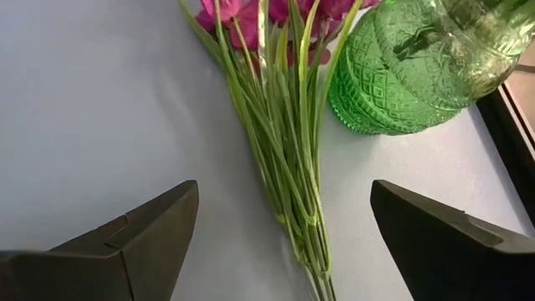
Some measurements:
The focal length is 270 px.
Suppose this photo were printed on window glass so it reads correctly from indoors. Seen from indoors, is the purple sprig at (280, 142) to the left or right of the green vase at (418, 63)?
left
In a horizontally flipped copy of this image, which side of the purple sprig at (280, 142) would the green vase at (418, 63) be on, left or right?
left
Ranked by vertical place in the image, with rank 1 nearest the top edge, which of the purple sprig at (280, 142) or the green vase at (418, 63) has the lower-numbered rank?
the green vase
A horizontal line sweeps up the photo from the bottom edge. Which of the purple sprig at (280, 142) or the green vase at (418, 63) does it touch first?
the purple sprig
